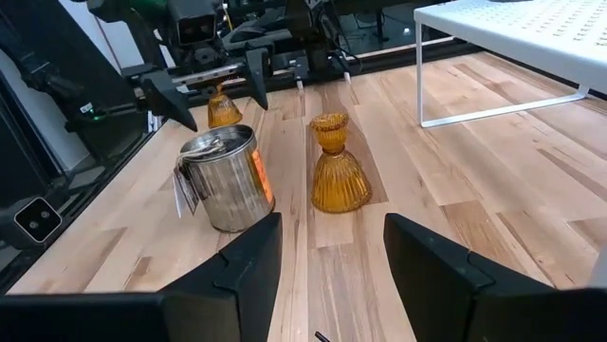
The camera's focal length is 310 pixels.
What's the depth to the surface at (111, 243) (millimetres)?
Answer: about 355 millimetres
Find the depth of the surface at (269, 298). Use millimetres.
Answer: about 84 millimetres
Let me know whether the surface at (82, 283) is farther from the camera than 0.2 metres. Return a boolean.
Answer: true
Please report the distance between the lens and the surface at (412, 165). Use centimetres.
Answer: about 37.3 centimetres
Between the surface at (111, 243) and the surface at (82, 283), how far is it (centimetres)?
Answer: about 5.6 centimetres
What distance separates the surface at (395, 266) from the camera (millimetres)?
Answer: about 95 millimetres
